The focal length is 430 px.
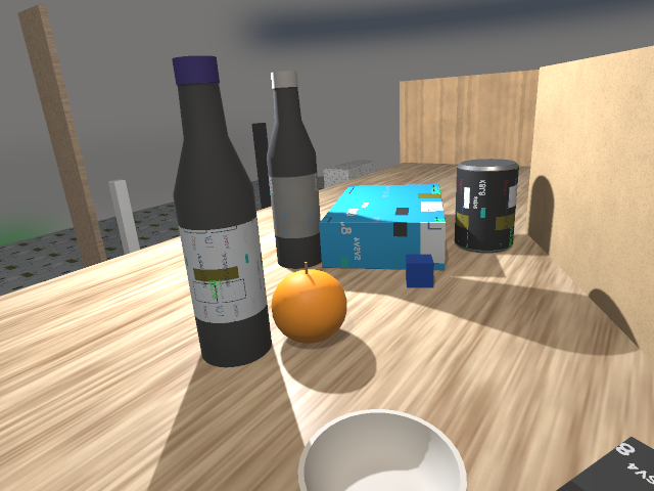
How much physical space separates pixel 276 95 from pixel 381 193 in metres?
0.23

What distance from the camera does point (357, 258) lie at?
523 mm

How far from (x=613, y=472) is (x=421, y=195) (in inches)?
17.96

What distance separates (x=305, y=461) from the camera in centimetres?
22.2

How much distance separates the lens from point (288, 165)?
499 mm

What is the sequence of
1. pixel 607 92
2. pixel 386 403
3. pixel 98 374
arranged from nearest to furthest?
pixel 386 403, pixel 98 374, pixel 607 92

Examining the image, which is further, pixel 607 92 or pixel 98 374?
pixel 607 92

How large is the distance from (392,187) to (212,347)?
431 millimetres

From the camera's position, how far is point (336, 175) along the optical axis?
2.13 metres

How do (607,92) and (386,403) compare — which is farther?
(607,92)

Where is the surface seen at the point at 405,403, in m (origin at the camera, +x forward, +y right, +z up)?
(0.292, 0.053, -0.107)

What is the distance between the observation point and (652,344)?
31.7 centimetres

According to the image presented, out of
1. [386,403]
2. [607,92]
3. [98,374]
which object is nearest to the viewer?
[386,403]

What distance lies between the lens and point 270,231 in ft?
2.31

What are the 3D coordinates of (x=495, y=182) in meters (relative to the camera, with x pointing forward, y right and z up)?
(0.517, 0.202, 0.075)

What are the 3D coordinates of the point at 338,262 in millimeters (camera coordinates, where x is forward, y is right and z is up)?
(530, 14, -21)

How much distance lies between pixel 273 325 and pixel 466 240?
0.940 ft

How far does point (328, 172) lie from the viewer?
2153mm

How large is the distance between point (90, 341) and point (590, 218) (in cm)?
48.8

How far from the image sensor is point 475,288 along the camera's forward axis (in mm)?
453

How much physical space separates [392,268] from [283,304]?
0.20 m

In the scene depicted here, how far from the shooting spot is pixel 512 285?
45.5 centimetres
